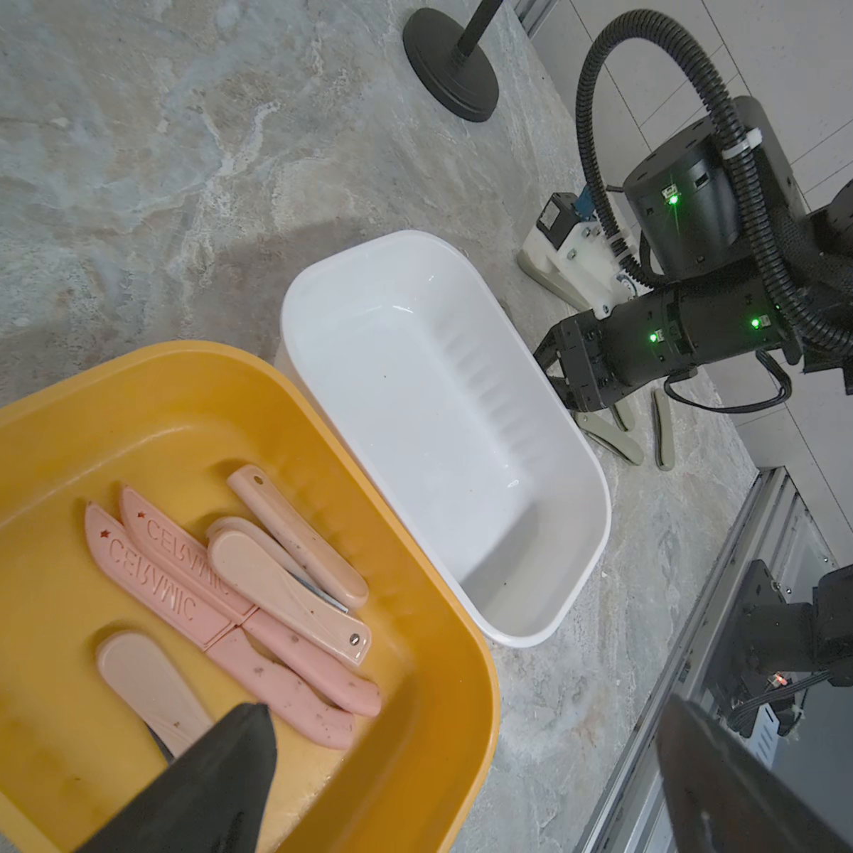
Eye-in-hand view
[request] What side-to-side motion aligns the claw with the white storage box at pixel (405,353)?
[reply] Probably 5.1cm to the left.
[request] What's the forward offset of the white storage box at pixel (405,353) from the fingertips along the tool axis?
[reply] The white storage box at pixel (405,353) is 28.1cm ahead.
